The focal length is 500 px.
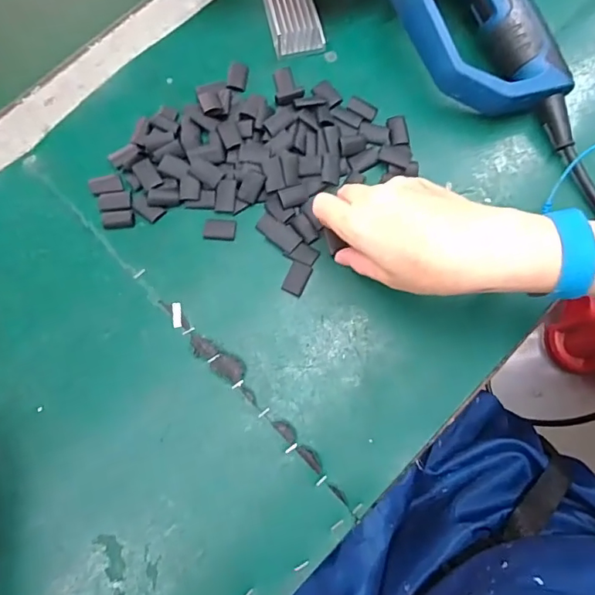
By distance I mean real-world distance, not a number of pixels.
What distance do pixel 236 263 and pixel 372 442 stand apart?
168mm

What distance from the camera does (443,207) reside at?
1.008 feet

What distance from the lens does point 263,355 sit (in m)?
0.37

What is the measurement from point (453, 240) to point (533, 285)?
5.2 cm

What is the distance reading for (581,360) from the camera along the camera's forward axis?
1.08 metres

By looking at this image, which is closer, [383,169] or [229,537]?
[229,537]

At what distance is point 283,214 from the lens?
393 mm

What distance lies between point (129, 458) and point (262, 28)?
1.227ft

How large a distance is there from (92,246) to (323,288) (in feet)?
0.61

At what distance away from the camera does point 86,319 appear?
38.3 centimetres

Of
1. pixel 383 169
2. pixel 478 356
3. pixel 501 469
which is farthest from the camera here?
pixel 501 469

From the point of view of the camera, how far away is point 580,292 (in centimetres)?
28.5

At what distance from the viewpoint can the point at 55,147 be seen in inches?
16.42

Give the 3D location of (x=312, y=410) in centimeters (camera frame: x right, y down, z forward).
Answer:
(1.1, 8.3, 36.3)

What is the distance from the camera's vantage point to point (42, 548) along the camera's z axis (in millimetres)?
346

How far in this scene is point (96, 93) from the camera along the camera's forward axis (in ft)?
1.41

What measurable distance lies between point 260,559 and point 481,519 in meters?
0.19

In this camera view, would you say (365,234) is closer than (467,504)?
Yes

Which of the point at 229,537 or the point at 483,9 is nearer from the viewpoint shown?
the point at 229,537

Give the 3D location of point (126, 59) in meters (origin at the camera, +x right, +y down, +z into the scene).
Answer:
(-0.151, -0.210, 0.438)

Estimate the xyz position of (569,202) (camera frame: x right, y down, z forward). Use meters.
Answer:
(0.221, -0.078, 0.405)

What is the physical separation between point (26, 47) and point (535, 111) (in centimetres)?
50.0

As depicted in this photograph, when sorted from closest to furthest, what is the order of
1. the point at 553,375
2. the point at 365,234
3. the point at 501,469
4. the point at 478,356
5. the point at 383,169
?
1. the point at 365,234
2. the point at 478,356
3. the point at 383,169
4. the point at 501,469
5. the point at 553,375
